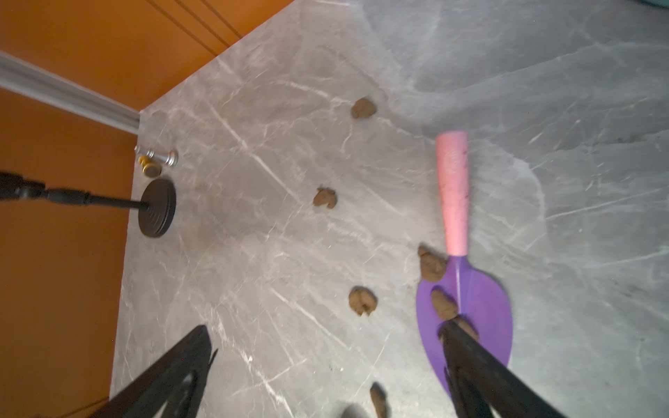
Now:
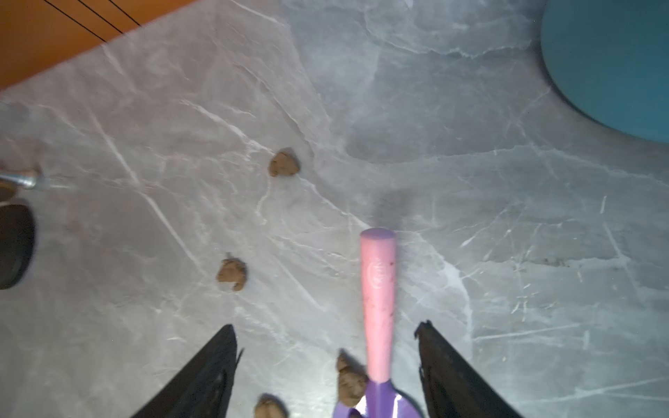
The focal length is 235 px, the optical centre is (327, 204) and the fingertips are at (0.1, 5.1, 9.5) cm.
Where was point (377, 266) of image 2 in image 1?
[452, 154]
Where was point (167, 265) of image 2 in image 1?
[272, 202]
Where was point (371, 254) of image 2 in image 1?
[446, 146]
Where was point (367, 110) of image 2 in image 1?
[432, 52]
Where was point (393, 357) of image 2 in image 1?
[470, 241]
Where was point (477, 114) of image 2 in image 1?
[538, 31]
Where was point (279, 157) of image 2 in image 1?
[359, 104]
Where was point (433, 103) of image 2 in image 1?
[494, 32]
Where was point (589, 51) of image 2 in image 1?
out of view
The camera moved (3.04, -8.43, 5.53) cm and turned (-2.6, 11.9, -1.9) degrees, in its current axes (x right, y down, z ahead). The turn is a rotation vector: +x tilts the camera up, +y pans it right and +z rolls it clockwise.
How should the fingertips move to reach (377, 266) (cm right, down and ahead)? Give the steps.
Same point in image 1: (452, 154)
Lens distortion: small, but non-square pixels can throw off triangulation
Estimated depth ~ 16.0 cm
Right of the camera ~ 3.4 cm
Down from the camera ~ 4.0 cm
From the fingertips = (right, down, depth) - fingertips = (3.4, 4.0, 16.0) - (0.1, 5.1, 9.5) = (3.3, -1.1, 6.5) cm
Between the fingers? no
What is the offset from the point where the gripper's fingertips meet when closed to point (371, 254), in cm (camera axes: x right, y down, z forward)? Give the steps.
Same point in image 1: (446, 146)
Lens distortion: small, but non-square pixels can throw off triangulation
Estimated depth ~ 16.1 cm
Right of the camera ~ 3.1 cm
Down from the camera ~ 3.2 cm
From the fingertips = (right, down, depth) - fingertips = (3.1, 3.2, 16.1) - (0.1, 5.1, 9.5) = (3.0, -1.9, 6.6) cm
Between the fingers? no
